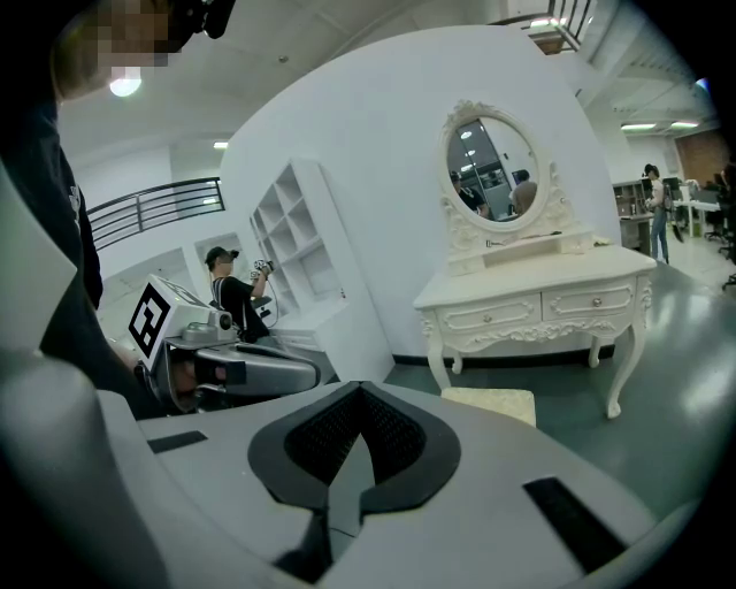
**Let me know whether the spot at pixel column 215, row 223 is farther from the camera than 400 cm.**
no

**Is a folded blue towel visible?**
no

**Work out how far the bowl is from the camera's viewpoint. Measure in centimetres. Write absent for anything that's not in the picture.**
absent

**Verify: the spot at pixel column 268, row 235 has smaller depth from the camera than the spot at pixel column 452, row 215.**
no

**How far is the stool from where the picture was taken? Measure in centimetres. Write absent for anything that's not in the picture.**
The depth is 45.4 cm.

